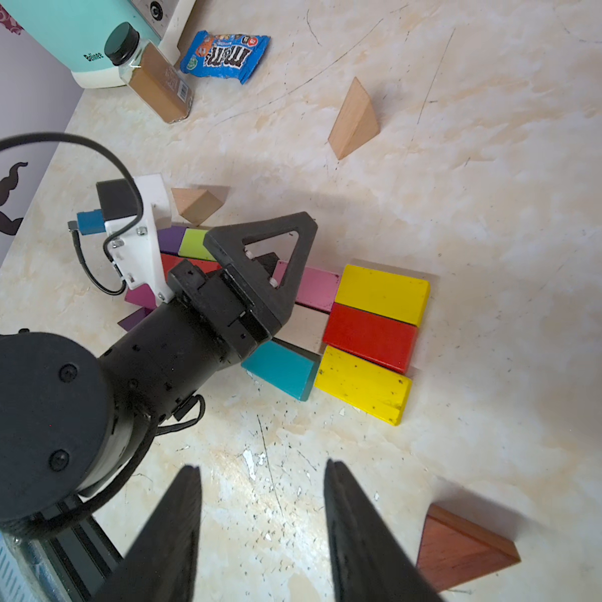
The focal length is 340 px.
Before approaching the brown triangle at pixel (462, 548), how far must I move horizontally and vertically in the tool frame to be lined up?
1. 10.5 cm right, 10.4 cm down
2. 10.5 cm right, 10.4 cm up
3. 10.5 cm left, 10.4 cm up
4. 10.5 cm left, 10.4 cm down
1
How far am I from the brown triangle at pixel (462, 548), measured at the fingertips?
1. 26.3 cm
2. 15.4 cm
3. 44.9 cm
2
